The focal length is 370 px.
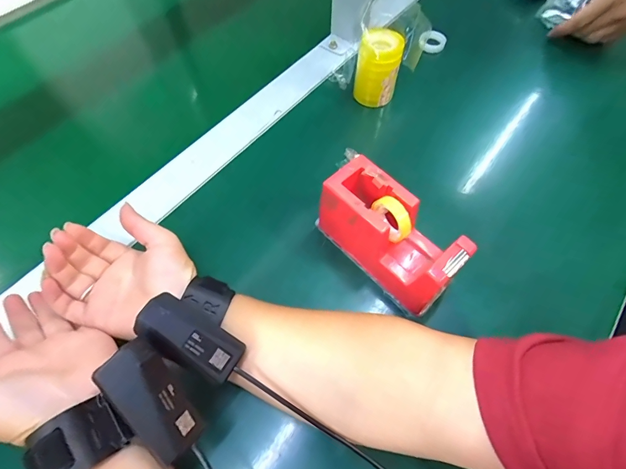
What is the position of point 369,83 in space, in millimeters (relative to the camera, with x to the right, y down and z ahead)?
(67, -180, 439)

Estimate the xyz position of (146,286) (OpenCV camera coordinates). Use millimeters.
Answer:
(-128, 40, 286)

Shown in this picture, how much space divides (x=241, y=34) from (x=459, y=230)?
2.174 ft

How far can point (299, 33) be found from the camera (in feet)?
2.47

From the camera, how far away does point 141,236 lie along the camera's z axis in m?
0.31

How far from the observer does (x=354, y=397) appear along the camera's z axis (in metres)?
0.25

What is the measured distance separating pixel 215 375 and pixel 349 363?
89 mm

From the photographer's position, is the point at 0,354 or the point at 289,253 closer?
the point at 0,354

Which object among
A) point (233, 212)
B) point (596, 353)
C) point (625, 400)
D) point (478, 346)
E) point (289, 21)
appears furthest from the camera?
point (289, 21)

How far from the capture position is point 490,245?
0.87 metres

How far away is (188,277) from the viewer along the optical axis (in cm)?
29.3

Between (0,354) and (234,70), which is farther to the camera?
(234,70)

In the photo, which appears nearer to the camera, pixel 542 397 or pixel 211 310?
pixel 542 397

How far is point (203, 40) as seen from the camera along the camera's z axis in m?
0.82

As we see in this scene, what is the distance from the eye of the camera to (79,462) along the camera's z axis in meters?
0.20

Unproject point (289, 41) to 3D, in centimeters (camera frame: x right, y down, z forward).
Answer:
(-4.9, -40.6, 77.7)

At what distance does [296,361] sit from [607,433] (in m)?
0.18

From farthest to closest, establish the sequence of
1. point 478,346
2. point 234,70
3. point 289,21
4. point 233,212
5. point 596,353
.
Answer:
point 234,70 > point 289,21 > point 233,212 > point 478,346 > point 596,353

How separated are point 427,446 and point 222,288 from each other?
18.5 centimetres

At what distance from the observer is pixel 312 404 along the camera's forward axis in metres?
0.25

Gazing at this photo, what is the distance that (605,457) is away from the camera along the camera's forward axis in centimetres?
19.2

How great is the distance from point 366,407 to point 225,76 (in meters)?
0.84
